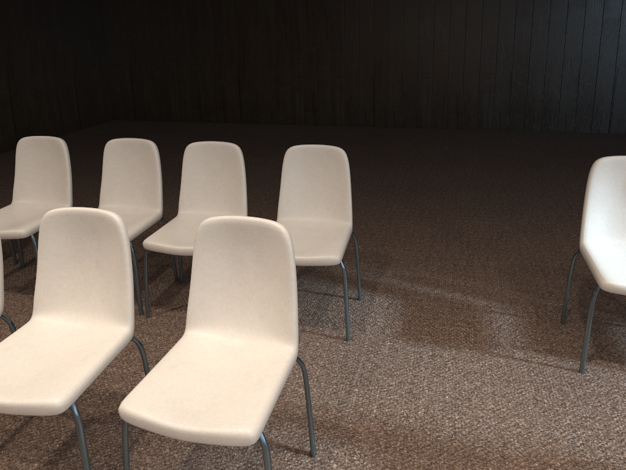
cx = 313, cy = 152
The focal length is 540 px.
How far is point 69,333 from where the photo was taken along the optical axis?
202 centimetres

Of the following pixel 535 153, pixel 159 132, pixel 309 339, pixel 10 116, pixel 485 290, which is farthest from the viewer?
pixel 159 132

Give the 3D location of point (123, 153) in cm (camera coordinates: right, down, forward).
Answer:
(-117, 1, 332)

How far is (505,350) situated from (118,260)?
185cm

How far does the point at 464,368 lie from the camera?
2.47 meters

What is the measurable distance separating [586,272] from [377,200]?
1857 millimetres

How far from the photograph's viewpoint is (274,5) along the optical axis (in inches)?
316

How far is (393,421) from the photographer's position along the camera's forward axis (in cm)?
216

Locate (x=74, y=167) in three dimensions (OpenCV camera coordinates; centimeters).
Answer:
(-274, 18, 615)

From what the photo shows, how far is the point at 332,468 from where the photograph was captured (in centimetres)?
194

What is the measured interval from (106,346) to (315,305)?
139 cm

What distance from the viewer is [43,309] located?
2.09 meters

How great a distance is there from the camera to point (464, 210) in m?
4.50

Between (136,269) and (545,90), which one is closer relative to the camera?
(136,269)

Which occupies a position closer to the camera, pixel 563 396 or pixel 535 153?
pixel 563 396

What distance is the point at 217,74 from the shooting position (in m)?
8.52

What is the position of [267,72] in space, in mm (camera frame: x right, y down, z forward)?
(-706, -1234, 8309)

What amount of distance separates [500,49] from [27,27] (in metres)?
6.47

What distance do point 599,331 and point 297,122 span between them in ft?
19.9

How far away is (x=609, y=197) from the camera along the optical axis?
2655 mm

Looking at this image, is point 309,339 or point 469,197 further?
point 469,197

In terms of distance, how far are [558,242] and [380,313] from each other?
1.64 metres

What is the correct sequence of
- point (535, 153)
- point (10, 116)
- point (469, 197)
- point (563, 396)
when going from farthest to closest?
point (10, 116) → point (535, 153) → point (469, 197) → point (563, 396)
